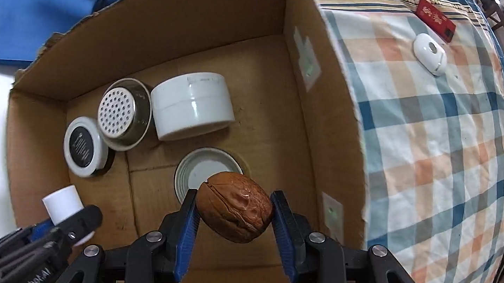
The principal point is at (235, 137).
Could you estimate the x, y, z coordinates of the cup relative to the camera? I'd like them in cm, and the axes are x right, y down, z forward.
Answer: [-12.6, 4.7, 11.8]
What is the position of the brown walnut in cm, measured from the camera along the axes x right, y down, z forward?
Answer: [0.1, 3.3, 9.7]
